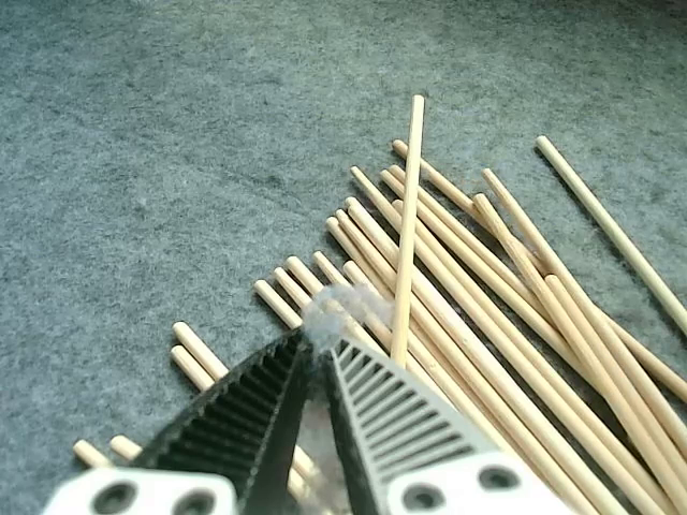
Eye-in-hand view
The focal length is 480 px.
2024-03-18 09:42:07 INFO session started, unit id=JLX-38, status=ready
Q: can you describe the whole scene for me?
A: a bunch of thin, pale round sticks lie scattered on a grey, felt-like surface, mostly slanting the same way with a few crossing over the others. a gripper with two dark, ridged fingers and white parts at its base reaches in from the bottom of the view.
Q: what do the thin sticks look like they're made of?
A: they look like they're made of wood or bamboo.
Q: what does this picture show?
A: it shows a gripper with ridged fingers over a loose pile of light-coloured sticks on a grey surface.
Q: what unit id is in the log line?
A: JLX-38
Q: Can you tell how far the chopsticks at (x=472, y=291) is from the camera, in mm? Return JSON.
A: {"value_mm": 193}
